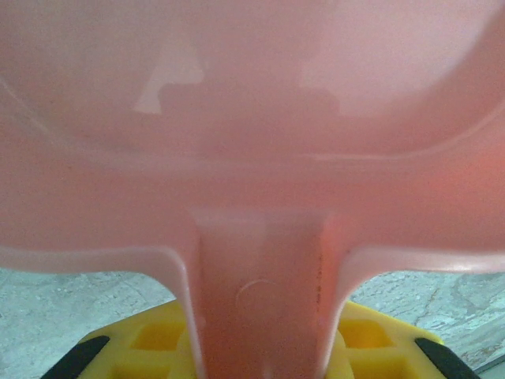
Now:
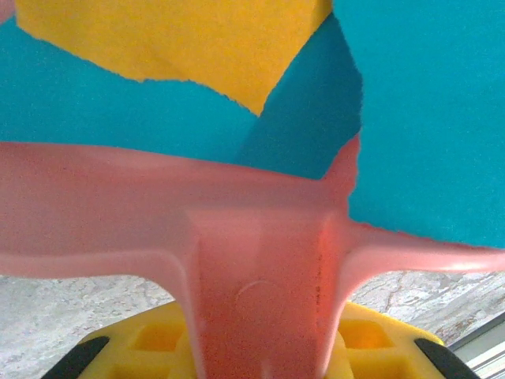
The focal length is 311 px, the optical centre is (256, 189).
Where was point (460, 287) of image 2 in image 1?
[487, 315]
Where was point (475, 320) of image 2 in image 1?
[501, 346]
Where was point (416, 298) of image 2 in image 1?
[442, 323]
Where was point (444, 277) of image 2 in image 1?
[471, 305]
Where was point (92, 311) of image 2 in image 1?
hidden
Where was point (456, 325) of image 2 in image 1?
[481, 351]
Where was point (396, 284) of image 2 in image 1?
[423, 310]
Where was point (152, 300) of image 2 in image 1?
hidden
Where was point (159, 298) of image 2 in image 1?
hidden
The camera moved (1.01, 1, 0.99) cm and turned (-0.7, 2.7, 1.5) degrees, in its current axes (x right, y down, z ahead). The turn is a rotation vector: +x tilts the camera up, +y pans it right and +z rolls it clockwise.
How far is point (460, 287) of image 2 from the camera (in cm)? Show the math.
Match in image 1: (487, 315)
Lens distortion: small
With the camera's turn undone = (487, 315) rotated by (0.7, -2.7, -1.5) degrees = (467, 301)
Parallax in y = 301 - 287 = 14 px
Pixels from centre = 301 - 189 = 112 px
Depth = (focal length × move down - pixels from centre × move ahead) / parallax = (311 × 1 - 112 × 0.99) / 14 = (311 - 110.88) / 14 = 200.12 / 14 = 14.3 cm
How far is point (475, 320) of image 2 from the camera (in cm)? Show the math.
Match in image 1: (501, 346)
Lens distortion: small
With the camera's turn undone = (501, 346) rotated by (0.7, -2.7, -1.5) degrees = (481, 330)
Parallax in y = 330 - 320 = 10 px
Pixels from centre = 330 - 189 = 141 px
Depth = (focal length × move down - pixels from centre × move ahead) / parallax = (311 × 1 - 141 × 0.99) / 10 = (311 - 139.59) / 10 = 171.41 / 10 = 17.1 cm
